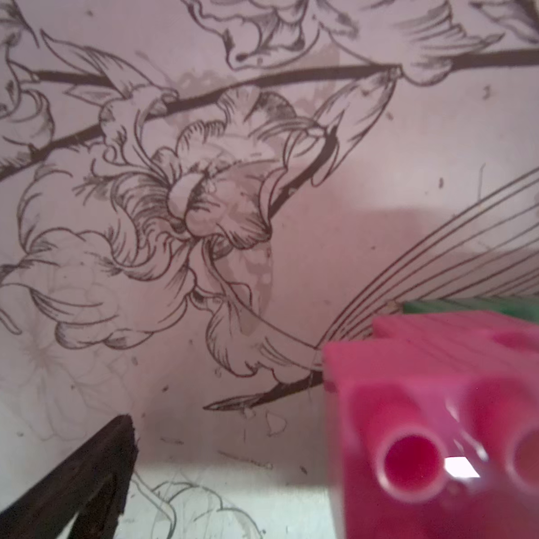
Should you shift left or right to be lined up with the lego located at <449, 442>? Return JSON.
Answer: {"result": "right"}
